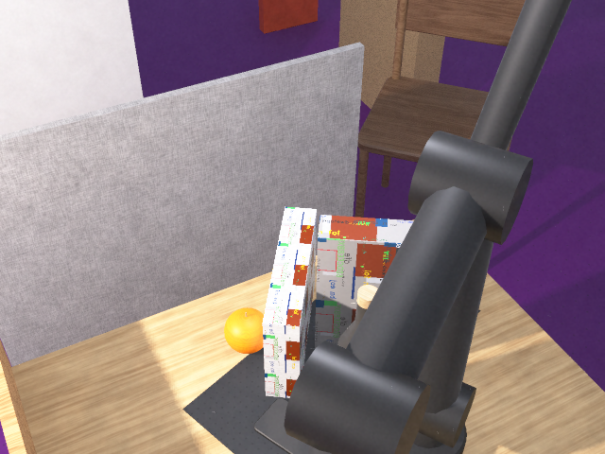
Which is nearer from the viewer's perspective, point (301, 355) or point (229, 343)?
point (301, 355)

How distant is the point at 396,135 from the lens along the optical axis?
2.25 meters

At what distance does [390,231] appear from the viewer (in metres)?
1.13

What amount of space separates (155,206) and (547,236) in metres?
1.51

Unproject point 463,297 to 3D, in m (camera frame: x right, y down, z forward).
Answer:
(0.192, 0.084, 0.895)

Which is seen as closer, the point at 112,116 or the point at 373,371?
the point at 373,371

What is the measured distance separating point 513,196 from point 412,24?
1.71 metres

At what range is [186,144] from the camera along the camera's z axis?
1591 millimetres

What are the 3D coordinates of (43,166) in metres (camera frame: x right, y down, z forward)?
(-0.503, -0.117, 1.460)

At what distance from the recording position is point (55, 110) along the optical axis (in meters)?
2.16

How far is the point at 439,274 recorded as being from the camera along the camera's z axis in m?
0.73

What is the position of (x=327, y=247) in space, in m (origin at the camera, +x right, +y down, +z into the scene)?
(0.038, 0.031, 1.132)

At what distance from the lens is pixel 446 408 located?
108.0cm

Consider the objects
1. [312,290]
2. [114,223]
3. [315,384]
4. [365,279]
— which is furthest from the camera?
[114,223]

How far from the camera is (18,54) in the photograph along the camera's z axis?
6.590ft

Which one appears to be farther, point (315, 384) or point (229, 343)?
point (229, 343)

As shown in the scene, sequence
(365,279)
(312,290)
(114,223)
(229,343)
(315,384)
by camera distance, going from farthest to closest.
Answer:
1. (114,223)
2. (312,290)
3. (229,343)
4. (365,279)
5. (315,384)

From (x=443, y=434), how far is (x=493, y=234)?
426 mm

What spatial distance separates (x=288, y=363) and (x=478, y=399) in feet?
1.09

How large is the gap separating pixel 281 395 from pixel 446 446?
0.927 feet

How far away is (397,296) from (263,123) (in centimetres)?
100.1

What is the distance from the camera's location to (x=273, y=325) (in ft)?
3.73

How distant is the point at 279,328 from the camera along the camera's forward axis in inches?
44.94
